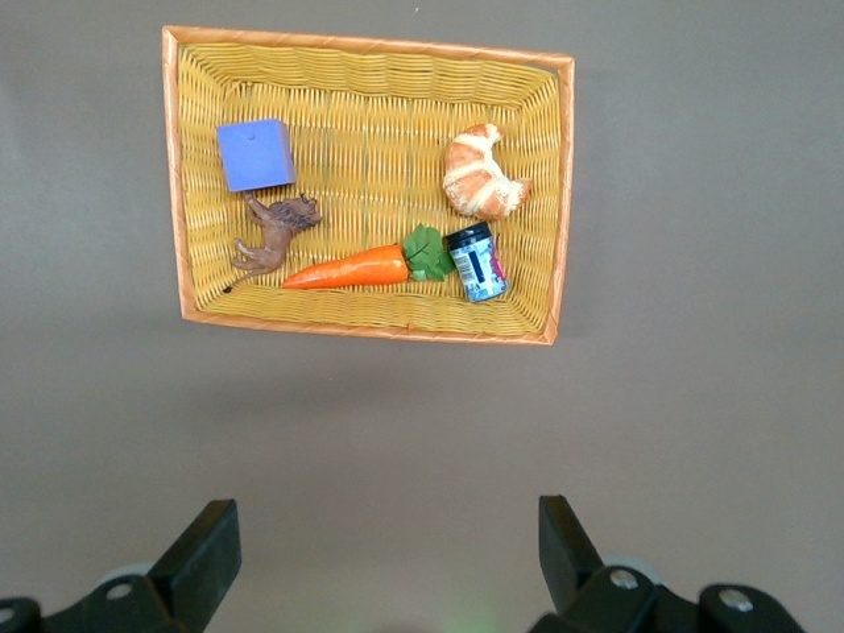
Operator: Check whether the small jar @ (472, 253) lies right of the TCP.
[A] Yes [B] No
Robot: A
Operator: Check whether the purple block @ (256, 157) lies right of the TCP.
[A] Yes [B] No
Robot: B
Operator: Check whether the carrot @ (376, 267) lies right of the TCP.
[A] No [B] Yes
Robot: A
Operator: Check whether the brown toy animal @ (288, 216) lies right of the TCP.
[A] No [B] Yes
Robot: A
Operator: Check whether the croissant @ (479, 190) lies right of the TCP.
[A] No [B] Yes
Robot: B
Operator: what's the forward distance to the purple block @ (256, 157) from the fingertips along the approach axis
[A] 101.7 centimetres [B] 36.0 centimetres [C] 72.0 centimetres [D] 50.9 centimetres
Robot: B
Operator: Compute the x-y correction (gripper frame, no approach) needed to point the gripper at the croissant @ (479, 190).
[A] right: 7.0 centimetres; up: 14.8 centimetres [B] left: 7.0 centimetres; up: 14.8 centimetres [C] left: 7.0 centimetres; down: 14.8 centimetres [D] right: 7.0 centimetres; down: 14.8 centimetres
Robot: A
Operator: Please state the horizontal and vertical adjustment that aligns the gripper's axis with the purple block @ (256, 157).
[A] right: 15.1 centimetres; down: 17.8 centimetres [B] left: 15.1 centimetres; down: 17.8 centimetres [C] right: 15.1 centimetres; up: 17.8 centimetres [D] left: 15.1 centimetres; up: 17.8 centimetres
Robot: D
